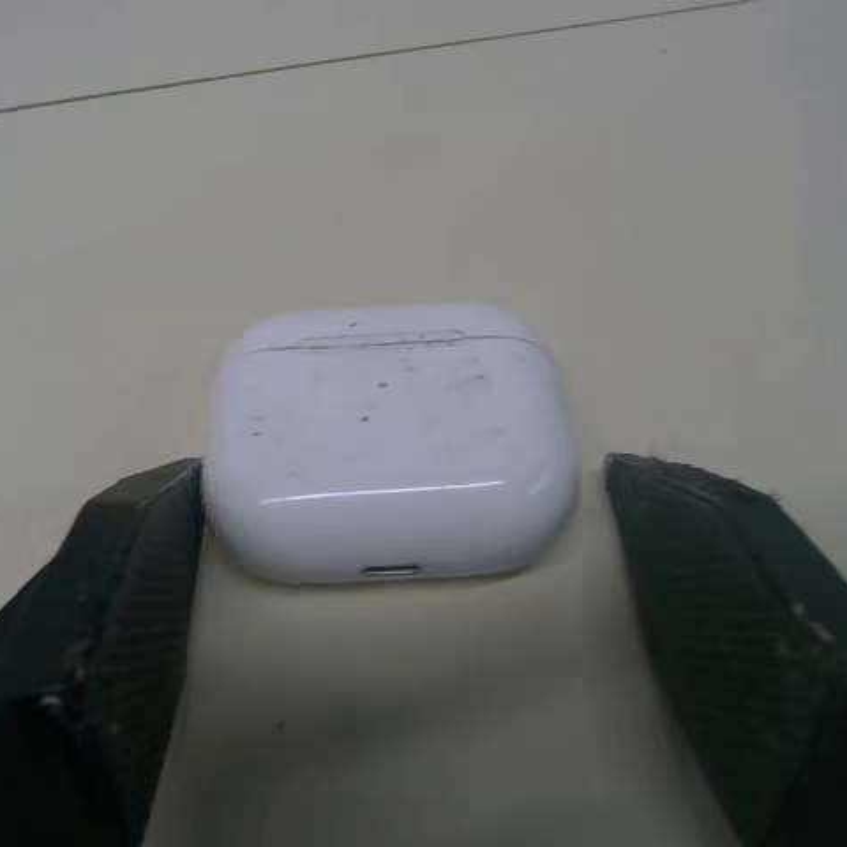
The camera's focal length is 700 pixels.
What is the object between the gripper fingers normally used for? It is normally used to store and charge wireless earbuds.
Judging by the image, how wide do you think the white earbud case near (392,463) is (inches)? 2.0 in
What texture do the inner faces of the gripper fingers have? They have a fine ribbed texture.
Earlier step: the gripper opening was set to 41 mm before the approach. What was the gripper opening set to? 41 mm
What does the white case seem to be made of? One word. Plastic
